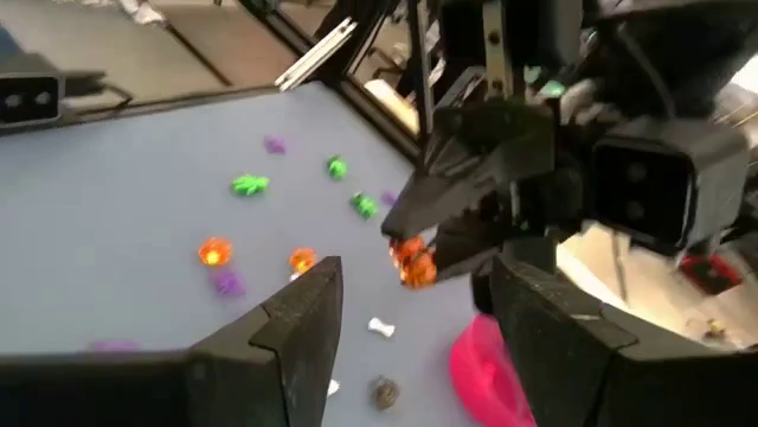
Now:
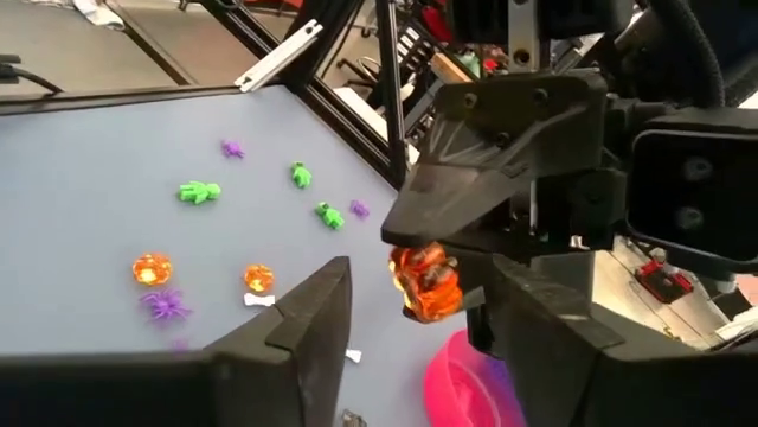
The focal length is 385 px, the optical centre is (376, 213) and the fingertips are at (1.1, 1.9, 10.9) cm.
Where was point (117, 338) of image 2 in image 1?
[191, 310]
